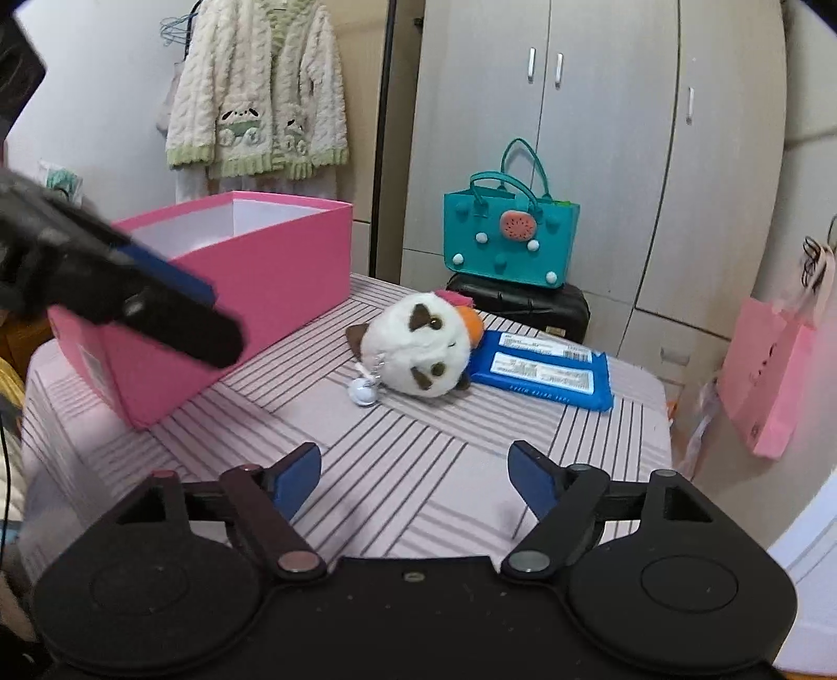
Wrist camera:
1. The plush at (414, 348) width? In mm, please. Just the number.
73
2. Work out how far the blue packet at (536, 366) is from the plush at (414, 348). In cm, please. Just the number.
13.0
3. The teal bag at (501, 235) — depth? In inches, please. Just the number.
34.1
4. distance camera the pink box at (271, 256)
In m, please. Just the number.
0.305
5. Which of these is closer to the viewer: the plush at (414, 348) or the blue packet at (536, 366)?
plush
